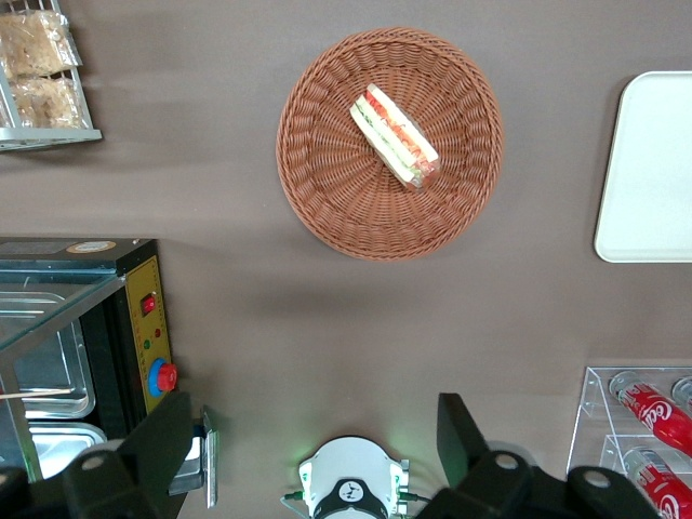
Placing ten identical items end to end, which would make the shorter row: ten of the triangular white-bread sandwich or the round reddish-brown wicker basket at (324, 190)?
the triangular white-bread sandwich
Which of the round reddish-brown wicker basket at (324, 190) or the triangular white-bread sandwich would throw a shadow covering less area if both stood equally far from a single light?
the triangular white-bread sandwich
